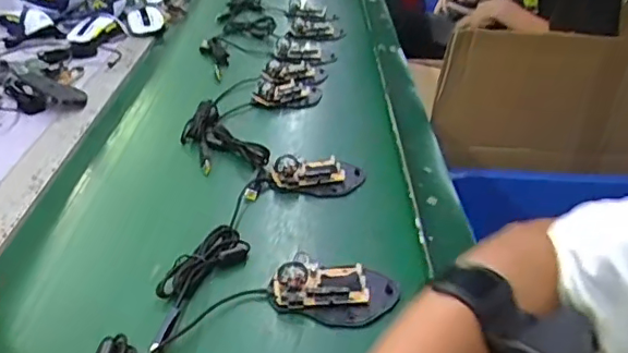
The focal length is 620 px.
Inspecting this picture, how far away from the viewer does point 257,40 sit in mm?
1087

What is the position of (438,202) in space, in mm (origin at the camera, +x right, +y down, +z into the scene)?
(134, 28, 662)

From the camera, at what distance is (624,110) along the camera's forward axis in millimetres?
954

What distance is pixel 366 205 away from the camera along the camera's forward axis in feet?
2.108

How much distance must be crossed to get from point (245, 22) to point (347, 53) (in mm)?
220

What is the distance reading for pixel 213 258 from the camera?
550 millimetres

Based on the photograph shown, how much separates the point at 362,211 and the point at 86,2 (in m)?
0.811

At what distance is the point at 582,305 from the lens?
37.1cm

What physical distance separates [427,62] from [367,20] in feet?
0.569

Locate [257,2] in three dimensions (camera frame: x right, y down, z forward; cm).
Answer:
(-12.2, -37.8, 133.7)

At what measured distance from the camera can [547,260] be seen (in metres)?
0.409

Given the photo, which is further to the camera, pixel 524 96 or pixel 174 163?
pixel 524 96

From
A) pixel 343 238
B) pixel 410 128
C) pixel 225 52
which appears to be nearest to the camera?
pixel 343 238

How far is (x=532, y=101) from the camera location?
34.40 inches

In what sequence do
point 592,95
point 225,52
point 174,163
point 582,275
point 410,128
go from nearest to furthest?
point 582,275 → point 174,163 → point 410,128 → point 592,95 → point 225,52

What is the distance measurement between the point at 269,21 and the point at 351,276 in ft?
2.325

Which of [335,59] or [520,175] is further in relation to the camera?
[335,59]

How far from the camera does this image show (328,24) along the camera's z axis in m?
1.167

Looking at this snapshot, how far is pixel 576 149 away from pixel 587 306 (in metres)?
0.700

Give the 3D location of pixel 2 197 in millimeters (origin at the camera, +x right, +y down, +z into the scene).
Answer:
(-322, 22, 637)

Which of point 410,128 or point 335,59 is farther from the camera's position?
point 335,59

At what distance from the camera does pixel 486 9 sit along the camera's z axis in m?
1.213

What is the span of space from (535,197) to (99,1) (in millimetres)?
870
